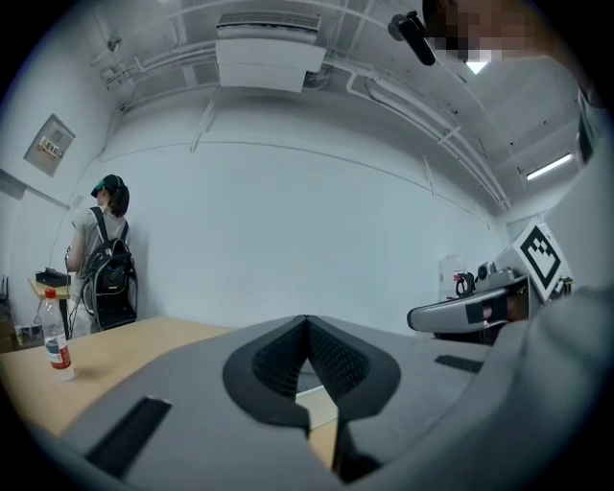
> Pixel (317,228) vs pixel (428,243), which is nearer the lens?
pixel (317,228)
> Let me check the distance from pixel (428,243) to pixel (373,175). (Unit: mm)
915
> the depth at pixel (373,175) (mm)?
1259
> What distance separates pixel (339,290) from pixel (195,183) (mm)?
1376
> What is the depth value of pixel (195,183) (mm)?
927
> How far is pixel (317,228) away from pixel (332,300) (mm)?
532
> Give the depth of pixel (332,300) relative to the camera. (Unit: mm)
989
